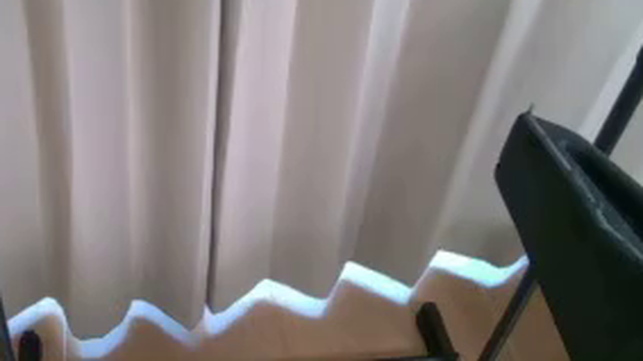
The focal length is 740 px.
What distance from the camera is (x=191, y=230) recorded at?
4.005 feet

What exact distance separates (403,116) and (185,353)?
1.933ft

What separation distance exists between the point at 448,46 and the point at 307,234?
1.374ft

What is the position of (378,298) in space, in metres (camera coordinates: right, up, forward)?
(0.107, -0.239, 1.557)

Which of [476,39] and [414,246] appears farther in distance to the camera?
[414,246]

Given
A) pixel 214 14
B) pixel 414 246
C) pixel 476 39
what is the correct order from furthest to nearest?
pixel 414 246 → pixel 476 39 → pixel 214 14

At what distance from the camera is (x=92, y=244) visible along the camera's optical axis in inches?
47.18

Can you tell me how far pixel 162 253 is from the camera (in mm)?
1291

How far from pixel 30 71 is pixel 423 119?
0.632m

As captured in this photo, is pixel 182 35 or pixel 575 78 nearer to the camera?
pixel 182 35

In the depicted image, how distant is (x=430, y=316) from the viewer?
1.506 m

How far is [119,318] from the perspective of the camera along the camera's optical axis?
1382 millimetres

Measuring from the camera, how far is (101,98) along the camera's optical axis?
1016mm

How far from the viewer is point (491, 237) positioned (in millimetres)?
1558

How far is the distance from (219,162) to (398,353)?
56.6cm

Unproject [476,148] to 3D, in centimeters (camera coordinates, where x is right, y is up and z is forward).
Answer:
(24.8, 5.4, 131.4)

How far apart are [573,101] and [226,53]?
598 millimetres

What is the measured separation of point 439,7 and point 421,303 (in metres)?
0.657

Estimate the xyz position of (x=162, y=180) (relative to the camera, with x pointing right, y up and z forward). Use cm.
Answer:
(-25.5, 0.0, 116.6)

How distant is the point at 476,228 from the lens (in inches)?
60.88

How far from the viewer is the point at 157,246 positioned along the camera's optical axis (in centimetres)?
128.3

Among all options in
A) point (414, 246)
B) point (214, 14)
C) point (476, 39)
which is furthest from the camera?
point (414, 246)
